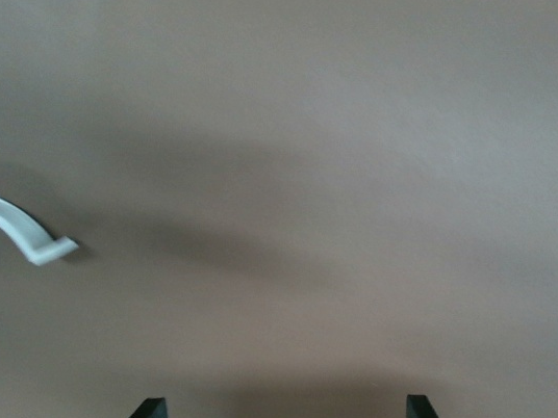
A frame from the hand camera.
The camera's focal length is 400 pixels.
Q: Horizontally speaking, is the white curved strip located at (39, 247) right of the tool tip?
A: no
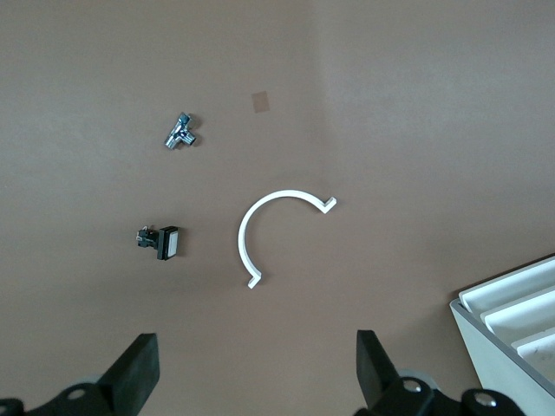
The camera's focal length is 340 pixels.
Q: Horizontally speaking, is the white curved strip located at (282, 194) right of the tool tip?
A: yes
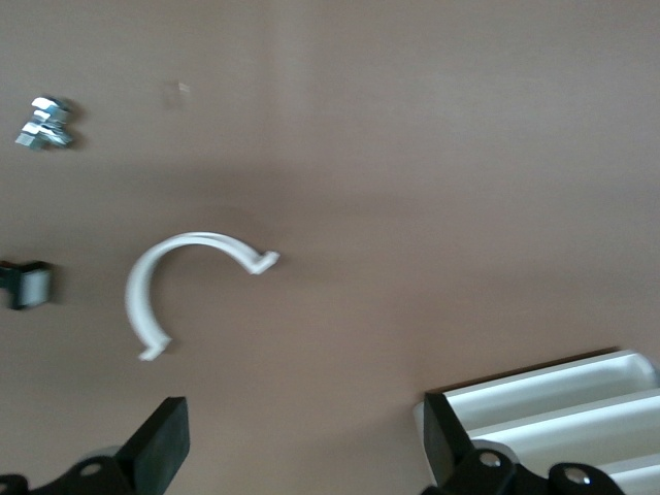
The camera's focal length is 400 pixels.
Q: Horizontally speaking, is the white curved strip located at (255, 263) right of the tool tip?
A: no
